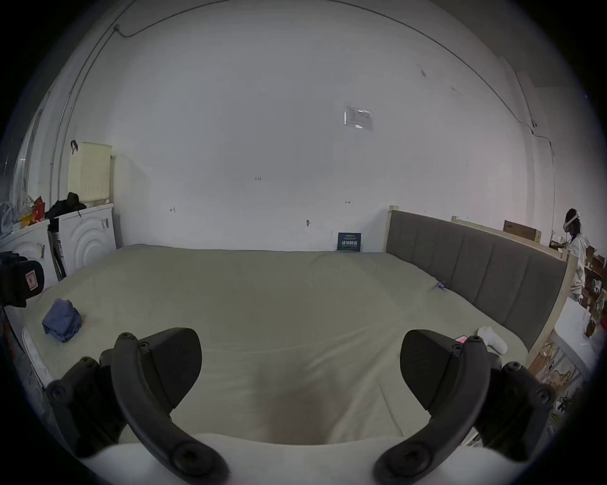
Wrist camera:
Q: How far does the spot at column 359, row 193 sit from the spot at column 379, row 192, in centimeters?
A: 17 cm.
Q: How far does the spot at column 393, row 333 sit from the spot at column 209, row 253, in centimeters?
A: 106 cm.
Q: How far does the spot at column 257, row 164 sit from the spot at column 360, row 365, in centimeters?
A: 115 cm.
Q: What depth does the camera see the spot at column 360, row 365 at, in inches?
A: 13 in.
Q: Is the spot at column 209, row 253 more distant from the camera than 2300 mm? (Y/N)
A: N.
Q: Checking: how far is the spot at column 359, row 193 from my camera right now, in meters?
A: 1.20 m.
